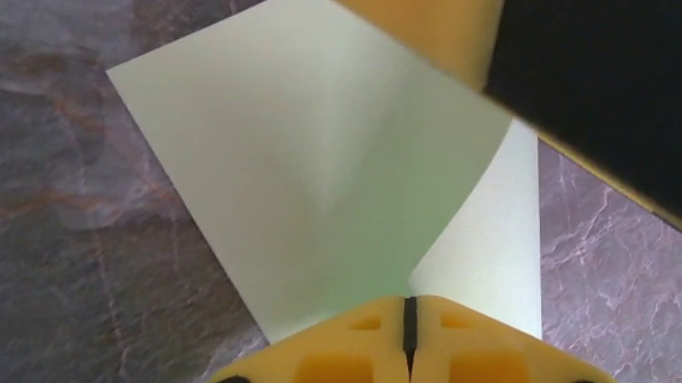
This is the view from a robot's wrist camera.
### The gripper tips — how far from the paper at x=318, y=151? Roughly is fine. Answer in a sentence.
From the fingertips, the distance to the paper at x=318, y=151 comes to 4 cm.

